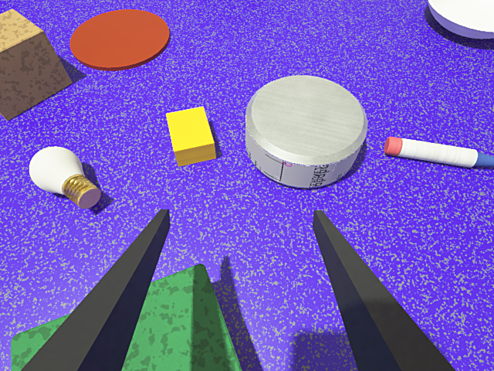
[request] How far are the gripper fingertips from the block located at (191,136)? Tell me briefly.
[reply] About 4.5 in.
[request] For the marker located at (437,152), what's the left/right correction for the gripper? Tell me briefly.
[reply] Approximately 5.6 in right.
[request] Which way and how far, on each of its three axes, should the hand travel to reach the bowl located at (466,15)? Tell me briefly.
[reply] Head 9.3 in right, 3.7 in up and 10.4 in forward.
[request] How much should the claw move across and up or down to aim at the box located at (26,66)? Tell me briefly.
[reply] Move the gripper 6.6 in left and 2.0 in up.
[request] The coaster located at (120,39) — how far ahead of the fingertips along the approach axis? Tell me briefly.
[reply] 9.1 in along the approach axis.
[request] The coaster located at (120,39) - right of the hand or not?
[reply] No
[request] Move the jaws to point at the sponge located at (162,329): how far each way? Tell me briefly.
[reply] It needs 1.4 in left and 2.0 in down.
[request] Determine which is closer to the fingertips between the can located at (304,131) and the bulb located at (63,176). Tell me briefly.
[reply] Closest is the can.
